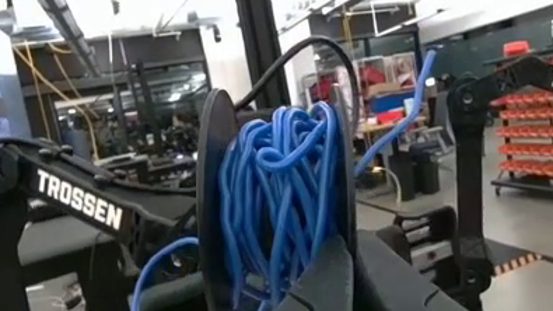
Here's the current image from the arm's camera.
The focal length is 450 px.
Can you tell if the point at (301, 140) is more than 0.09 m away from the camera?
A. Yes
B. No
A
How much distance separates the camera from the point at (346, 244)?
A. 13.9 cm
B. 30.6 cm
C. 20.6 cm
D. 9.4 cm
D
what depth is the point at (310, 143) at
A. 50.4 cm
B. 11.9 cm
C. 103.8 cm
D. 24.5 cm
B
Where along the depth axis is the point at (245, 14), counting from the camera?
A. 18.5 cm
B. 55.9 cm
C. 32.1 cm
B
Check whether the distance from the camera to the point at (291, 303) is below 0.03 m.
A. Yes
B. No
B
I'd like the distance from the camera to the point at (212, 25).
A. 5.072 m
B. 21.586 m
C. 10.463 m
A
